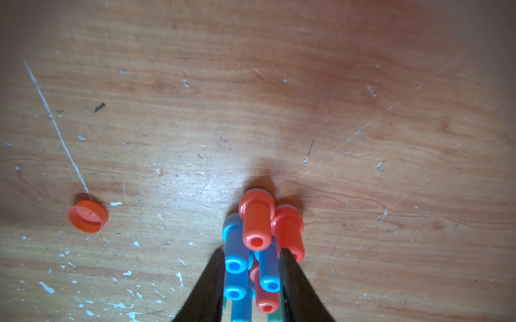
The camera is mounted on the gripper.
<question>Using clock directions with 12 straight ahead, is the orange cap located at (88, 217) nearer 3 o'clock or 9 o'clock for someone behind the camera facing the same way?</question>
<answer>9 o'clock</answer>
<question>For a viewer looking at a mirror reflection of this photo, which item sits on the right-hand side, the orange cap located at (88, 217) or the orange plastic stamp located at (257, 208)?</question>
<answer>the orange cap</answer>
